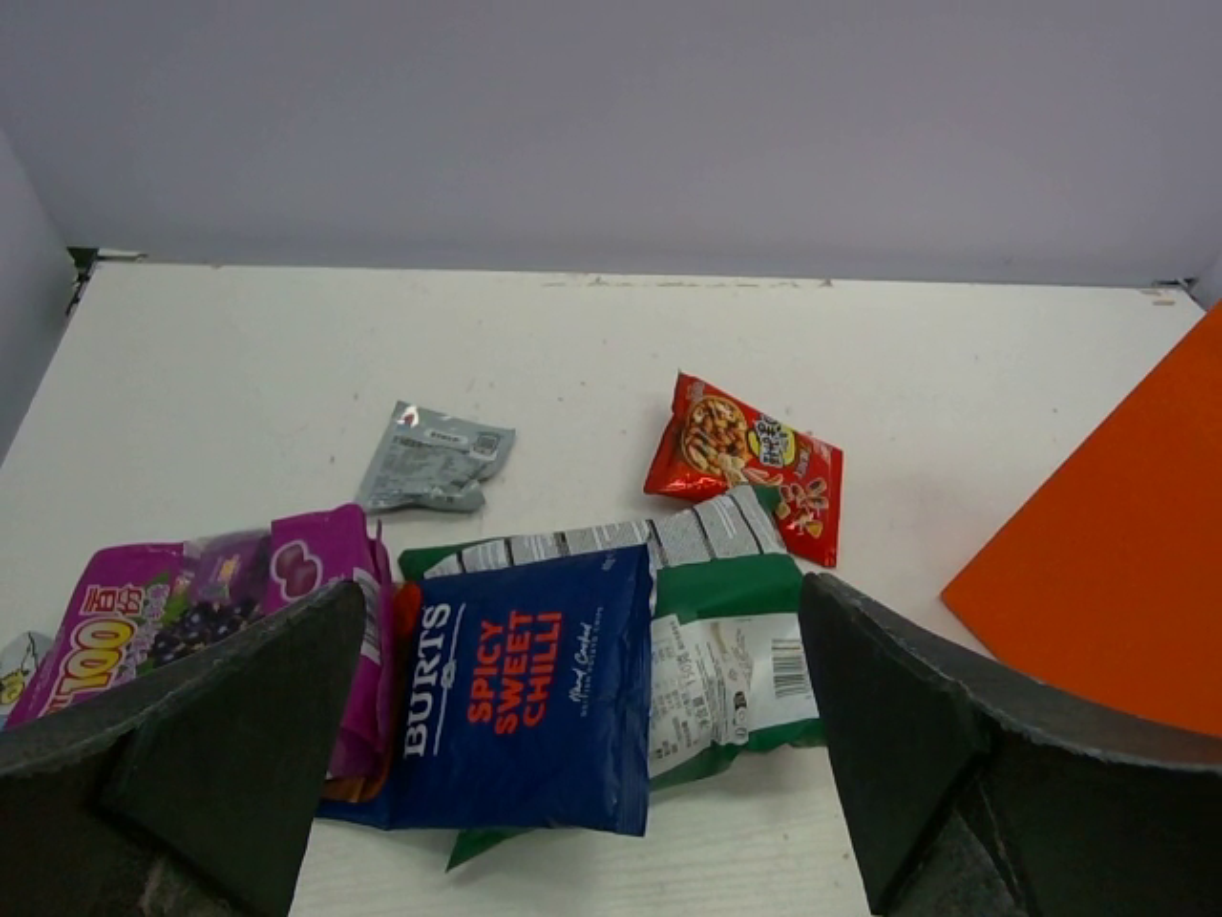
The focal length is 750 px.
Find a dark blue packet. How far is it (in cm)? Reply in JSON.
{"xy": [524, 734], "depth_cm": 33.8}
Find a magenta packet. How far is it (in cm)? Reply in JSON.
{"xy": [149, 602], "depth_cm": 37.1}
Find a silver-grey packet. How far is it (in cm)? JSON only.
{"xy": [434, 457], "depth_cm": 51.4}
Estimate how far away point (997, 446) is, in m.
0.62
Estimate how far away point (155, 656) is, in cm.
34.5
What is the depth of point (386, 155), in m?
0.61
